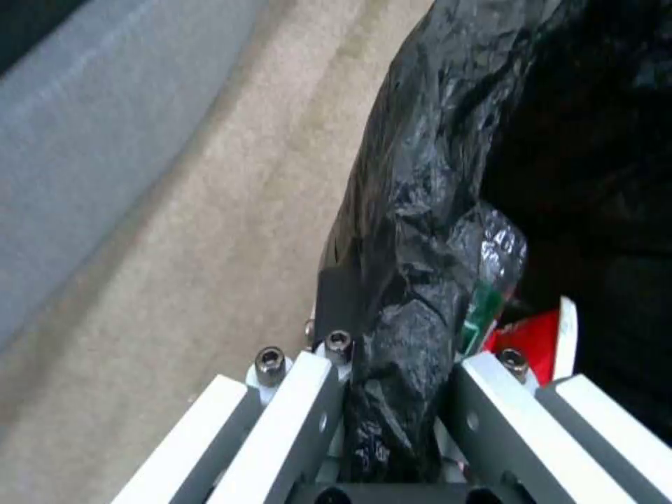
Please determine whether point (88, 113) is closer to the camera than point (292, 418).
No
For this image, determine the depth of point (127, 180).
Approximately 41.7 cm
How far off is point (246, 413) from point (75, 396)?
Approximately 39.0 cm
Estimate the camera's range to point (246, 413).
Approximately 8.4 cm
